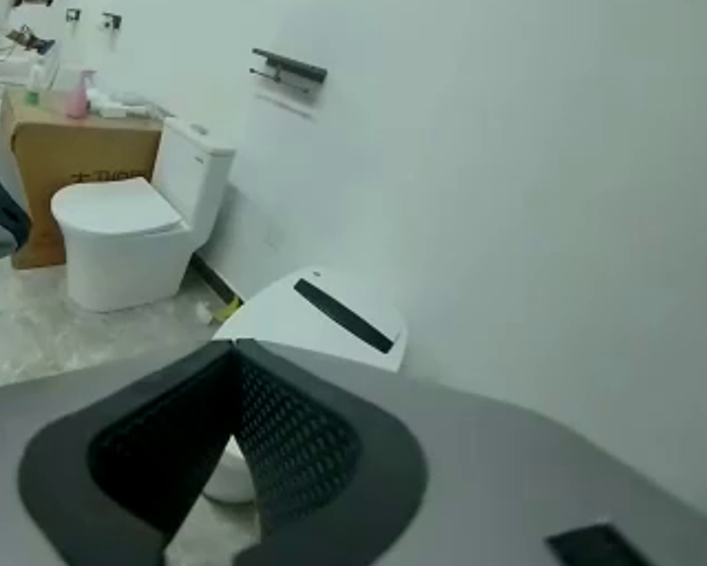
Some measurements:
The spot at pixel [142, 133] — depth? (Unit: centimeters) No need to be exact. 105 cm.
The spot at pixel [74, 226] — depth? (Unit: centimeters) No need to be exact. 78 cm.
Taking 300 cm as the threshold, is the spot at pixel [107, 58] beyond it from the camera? No.
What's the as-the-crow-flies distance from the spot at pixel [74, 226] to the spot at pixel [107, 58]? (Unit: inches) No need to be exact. 73 in.
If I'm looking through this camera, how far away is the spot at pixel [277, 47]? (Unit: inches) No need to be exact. 40 in.
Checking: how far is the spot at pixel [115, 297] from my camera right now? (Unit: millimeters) 1083 mm.
